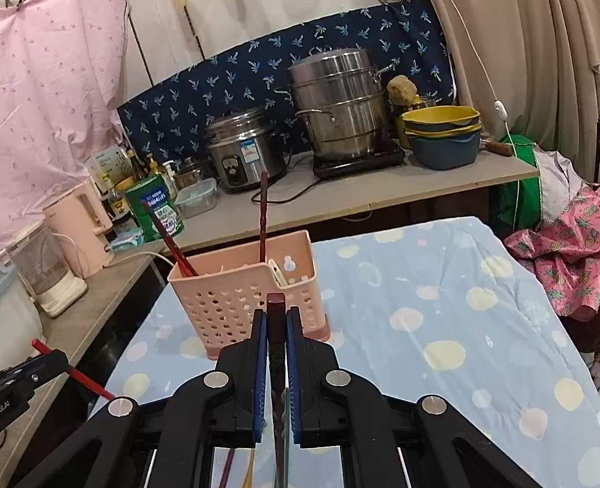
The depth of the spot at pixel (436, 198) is 79 cm.
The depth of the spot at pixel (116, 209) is 101 cm.
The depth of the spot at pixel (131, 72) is 115 cm.
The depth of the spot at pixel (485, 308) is 37 cm.
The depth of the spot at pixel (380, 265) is 53 cm.
